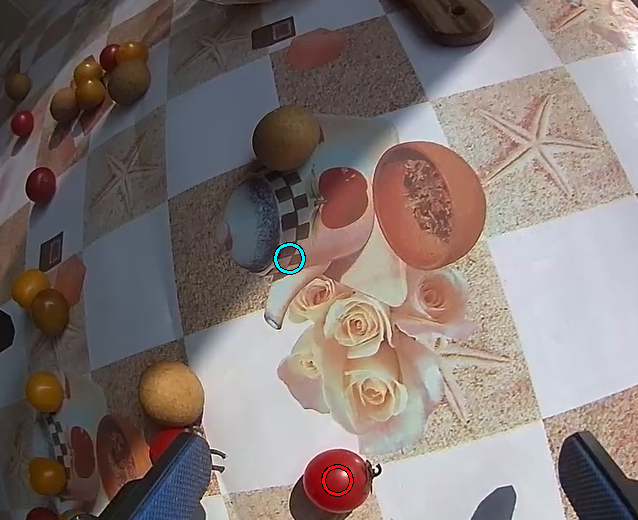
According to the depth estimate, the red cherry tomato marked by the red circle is 0.116 m from the camera.
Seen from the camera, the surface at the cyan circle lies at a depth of 0.161 m.
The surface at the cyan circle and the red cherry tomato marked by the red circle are 0.083 m apart.
